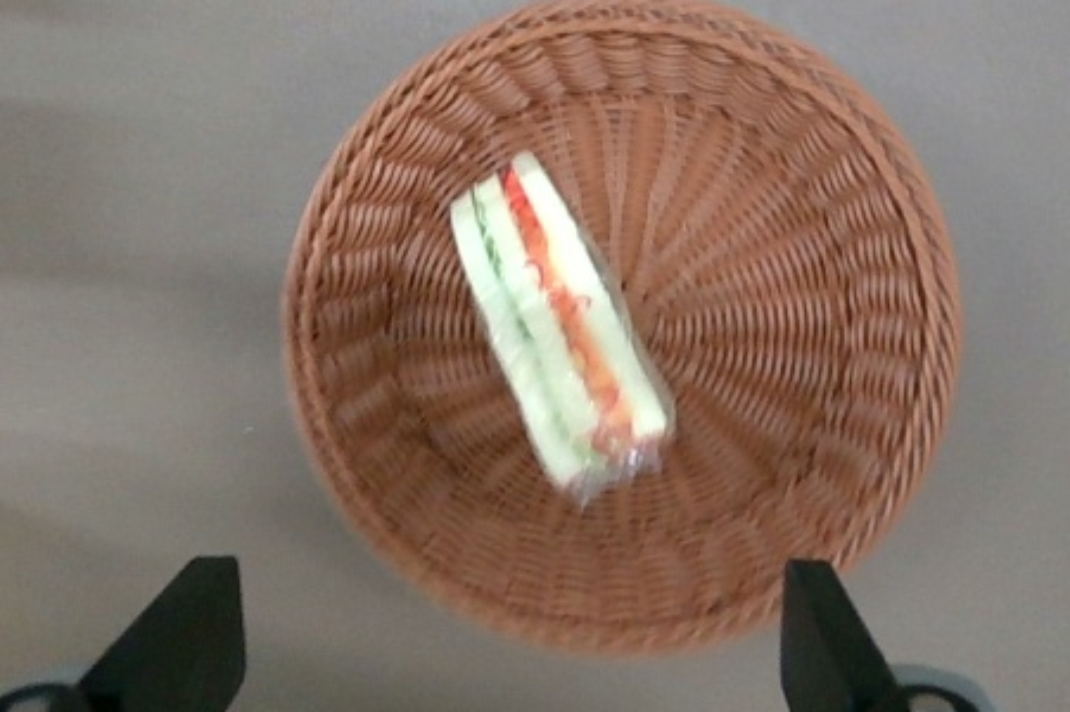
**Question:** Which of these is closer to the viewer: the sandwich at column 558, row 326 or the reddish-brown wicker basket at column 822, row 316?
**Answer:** the sandwich

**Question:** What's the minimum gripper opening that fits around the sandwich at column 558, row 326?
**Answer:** 2.1 in

